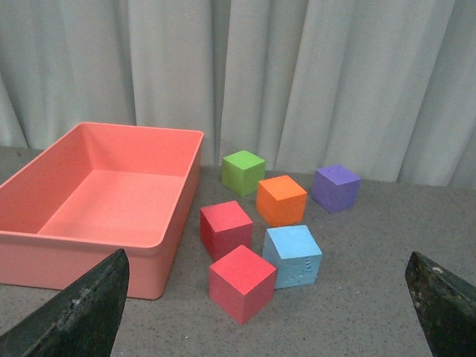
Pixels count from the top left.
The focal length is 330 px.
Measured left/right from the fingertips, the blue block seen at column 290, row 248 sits 6.6 cm right.
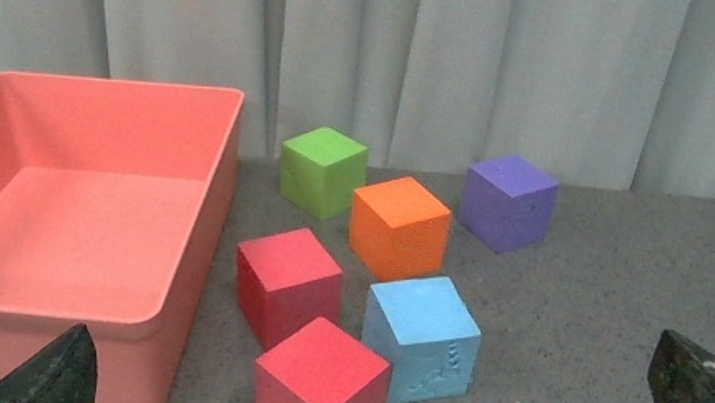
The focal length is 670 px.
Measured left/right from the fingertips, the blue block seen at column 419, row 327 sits 6.5 cm right.
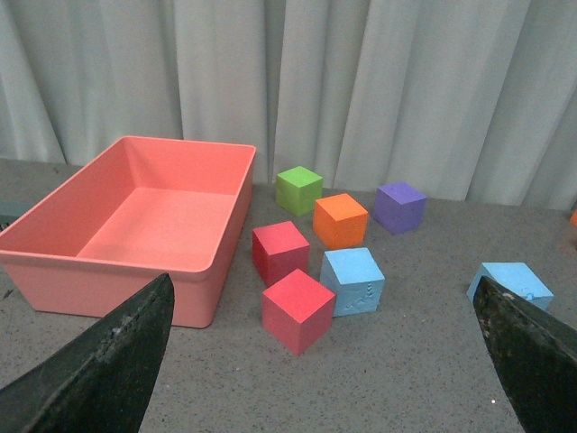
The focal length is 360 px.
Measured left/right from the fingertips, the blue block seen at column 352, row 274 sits 6.9 cm right.
